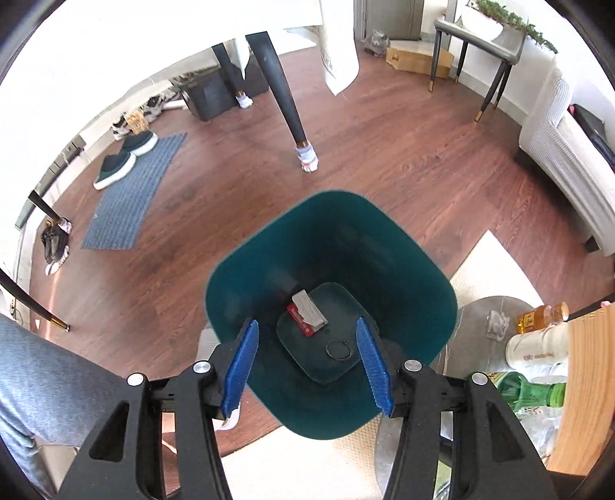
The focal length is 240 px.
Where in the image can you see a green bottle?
[531,396]

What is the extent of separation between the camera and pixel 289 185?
643 mm

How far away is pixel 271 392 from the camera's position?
0.229 metres

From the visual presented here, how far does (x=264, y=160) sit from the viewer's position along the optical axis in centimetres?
69.4

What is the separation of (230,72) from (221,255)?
741mm

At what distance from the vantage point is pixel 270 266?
319 millimetres

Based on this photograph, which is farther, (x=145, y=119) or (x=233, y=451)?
(x=145, y=119)

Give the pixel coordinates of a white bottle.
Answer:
(534,346)

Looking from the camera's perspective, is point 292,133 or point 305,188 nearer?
point 292,133

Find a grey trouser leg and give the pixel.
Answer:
[46, 381]

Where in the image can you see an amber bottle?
[542,315]

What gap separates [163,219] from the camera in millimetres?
641

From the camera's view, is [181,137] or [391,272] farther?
[181,137]

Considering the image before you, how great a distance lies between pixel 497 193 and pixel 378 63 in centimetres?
110.7

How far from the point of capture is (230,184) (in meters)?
0.665

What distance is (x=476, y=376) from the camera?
2.41 inches

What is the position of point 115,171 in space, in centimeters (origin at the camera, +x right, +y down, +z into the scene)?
(-84.7, -38.9, 72.9)

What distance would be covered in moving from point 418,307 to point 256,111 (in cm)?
95.0

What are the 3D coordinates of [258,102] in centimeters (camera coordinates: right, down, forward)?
(-21.7, -70.4, 87.1)

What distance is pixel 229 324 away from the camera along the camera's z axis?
262mm

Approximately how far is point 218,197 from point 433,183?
0.650 m

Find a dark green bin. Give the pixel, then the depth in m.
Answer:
[404,269], 0.278 m
